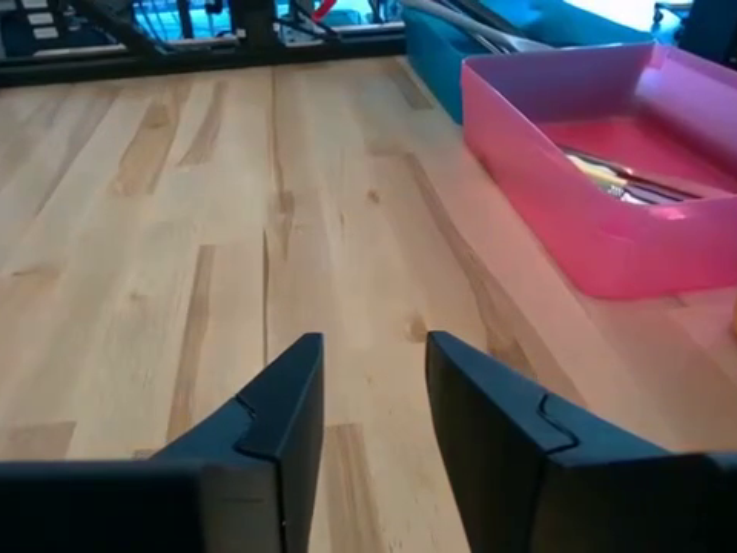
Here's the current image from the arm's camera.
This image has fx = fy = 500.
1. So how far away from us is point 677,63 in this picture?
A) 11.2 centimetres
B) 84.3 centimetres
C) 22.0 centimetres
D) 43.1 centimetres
D) 43.1 centimetres
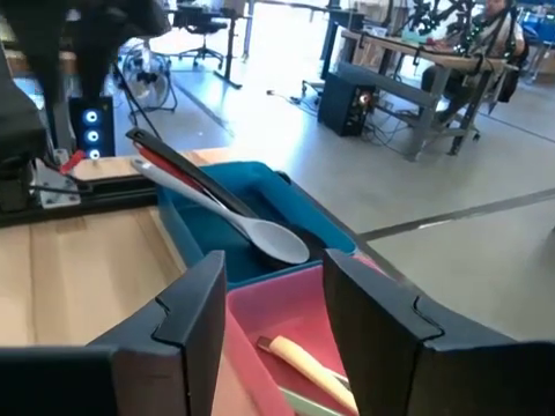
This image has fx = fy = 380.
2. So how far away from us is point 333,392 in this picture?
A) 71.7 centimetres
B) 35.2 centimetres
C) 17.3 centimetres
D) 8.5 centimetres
B) 35.2 centimetres
